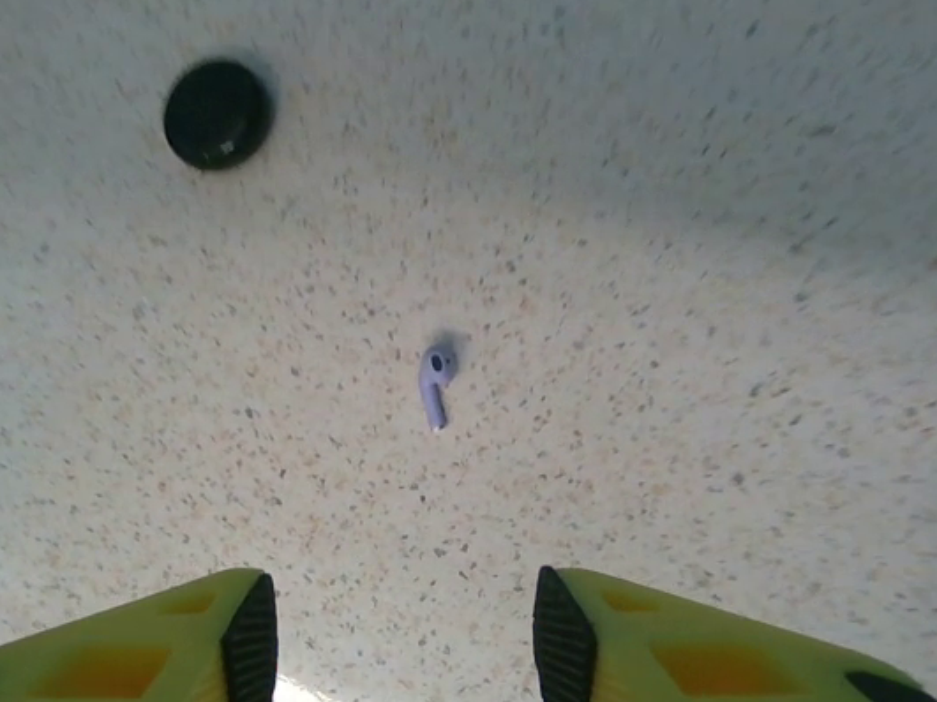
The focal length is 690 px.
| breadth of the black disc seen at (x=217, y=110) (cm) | 4.6 |
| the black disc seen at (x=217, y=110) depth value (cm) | 29.3 |
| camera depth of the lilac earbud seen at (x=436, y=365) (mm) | 264 |
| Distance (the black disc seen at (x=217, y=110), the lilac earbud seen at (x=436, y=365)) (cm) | 14.4 |
